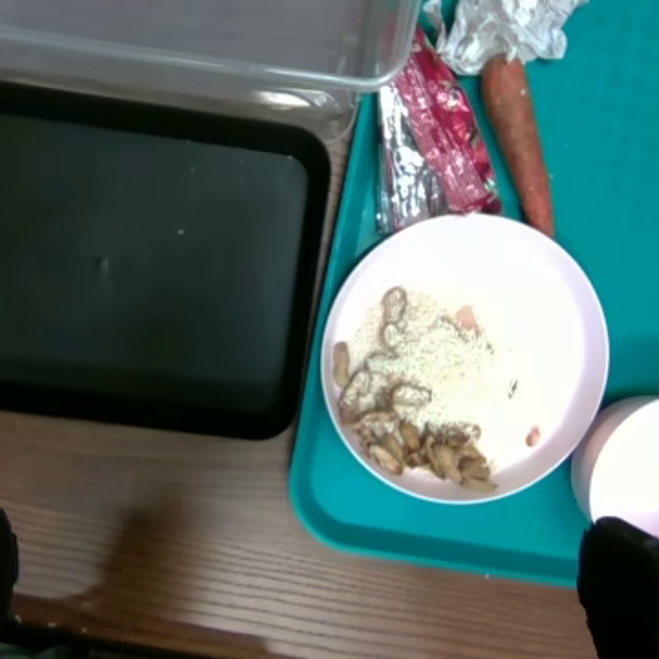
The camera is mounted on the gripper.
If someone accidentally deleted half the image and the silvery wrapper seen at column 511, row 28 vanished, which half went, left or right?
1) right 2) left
1
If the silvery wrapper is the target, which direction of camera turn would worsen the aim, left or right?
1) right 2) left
2
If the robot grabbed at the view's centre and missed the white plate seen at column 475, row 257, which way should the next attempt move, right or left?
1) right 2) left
1
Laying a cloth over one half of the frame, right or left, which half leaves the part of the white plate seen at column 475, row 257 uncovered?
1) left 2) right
1
